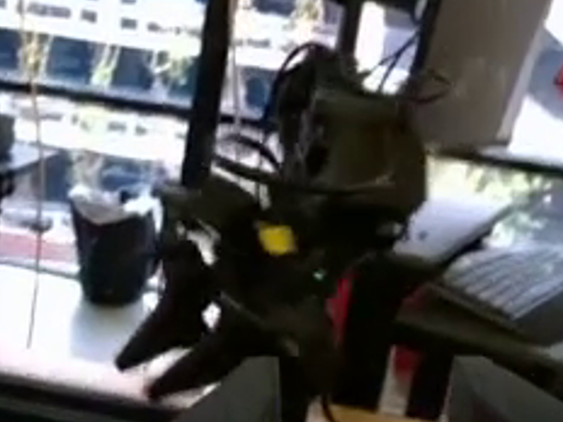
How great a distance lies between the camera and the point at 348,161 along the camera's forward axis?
509 mm

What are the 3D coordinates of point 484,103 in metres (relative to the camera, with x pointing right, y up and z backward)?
(0.310, 0.164, -1.224)

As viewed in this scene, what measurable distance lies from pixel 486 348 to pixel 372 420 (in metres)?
0.225

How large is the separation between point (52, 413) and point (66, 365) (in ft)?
0.380

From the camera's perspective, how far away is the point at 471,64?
1.107m

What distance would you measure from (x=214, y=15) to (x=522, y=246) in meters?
0.666

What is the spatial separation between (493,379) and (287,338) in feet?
1.286

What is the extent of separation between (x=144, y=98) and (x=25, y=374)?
2.723 m

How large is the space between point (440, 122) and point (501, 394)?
3.284ft

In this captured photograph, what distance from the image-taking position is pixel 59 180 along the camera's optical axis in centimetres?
349.3

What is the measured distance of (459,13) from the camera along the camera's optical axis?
1011 millimetres

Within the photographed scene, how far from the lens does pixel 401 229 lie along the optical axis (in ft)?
1.759

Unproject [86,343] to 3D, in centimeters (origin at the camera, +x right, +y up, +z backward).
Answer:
(-72.7, -49.3, -288.5)

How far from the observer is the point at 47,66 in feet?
11.215

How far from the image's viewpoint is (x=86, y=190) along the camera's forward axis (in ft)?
11.480

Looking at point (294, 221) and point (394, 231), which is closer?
point (294, 221)

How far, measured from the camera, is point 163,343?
51.3 cm

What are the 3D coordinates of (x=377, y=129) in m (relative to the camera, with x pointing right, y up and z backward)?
(0.060, 0.050, -0.501)

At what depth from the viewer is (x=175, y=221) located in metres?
0.551
